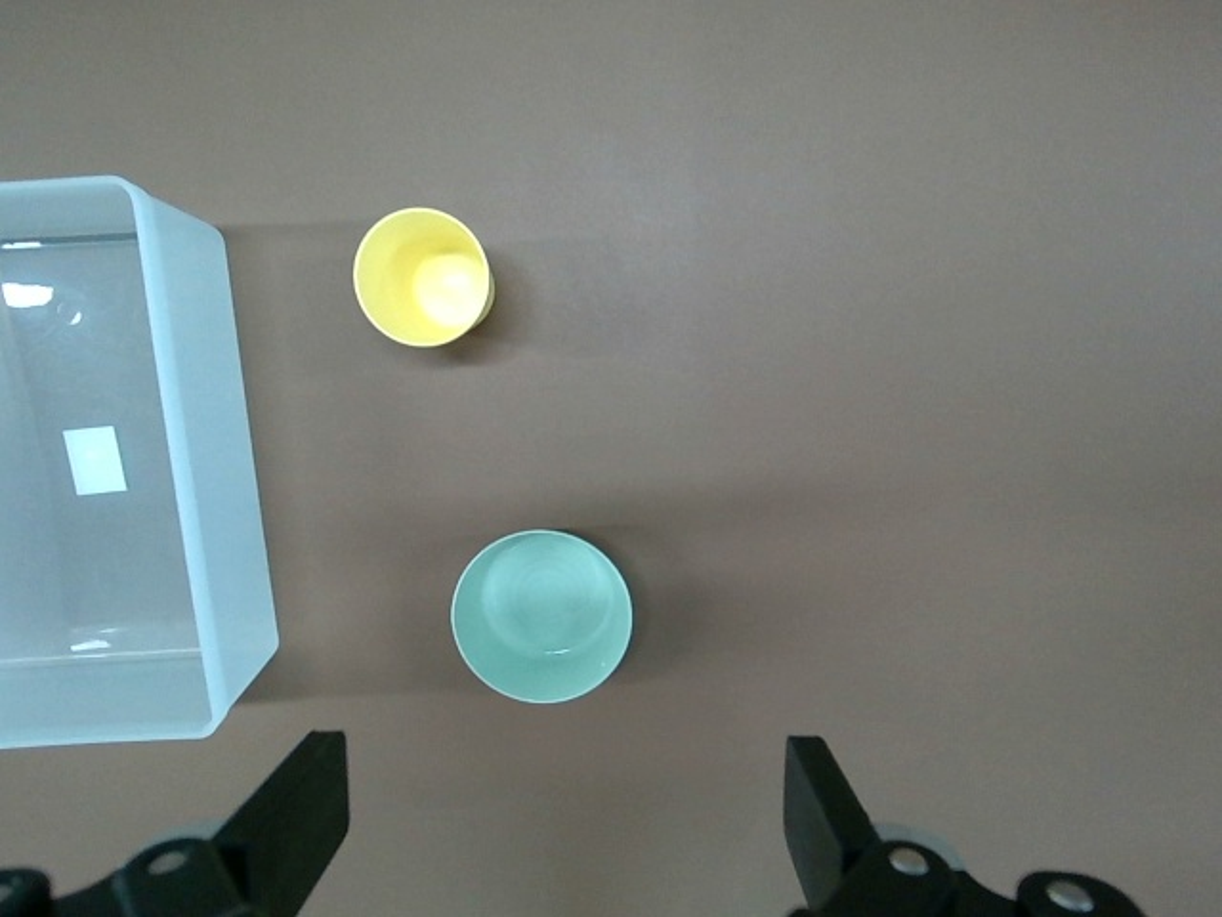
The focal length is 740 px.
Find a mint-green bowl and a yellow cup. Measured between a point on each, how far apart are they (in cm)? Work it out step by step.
Mint-green bowl: at (541, 612), depth ≈ 54.0 cm
Yellow cup: at (422, 277), depth ≈ 49.3 cm
Offset across the image ≈ 24.3 cm
Depth offset = 54.0 − 49.3 = 4.7 cm
Distance = √(offset across the image² + depth offset²) = √(24.3² + 4.7²) = 24.8 cm
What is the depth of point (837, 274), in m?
0.494
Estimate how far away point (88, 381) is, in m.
0.503
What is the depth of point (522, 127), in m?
0.475
